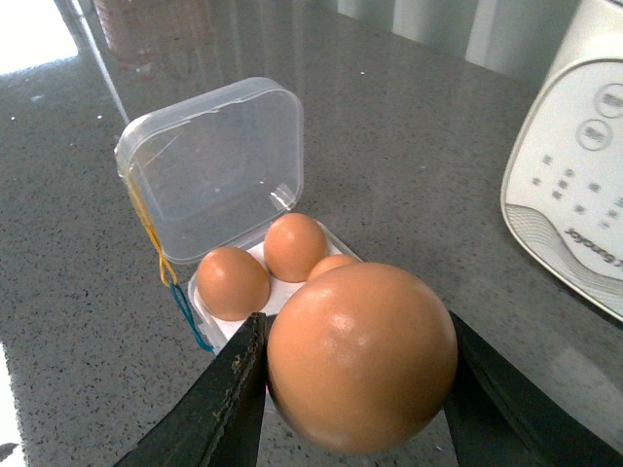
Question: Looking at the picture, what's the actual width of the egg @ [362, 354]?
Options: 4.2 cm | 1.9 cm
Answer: 4.2 cm

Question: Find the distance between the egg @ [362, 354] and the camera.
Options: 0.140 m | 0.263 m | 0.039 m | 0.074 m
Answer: 0.074 m

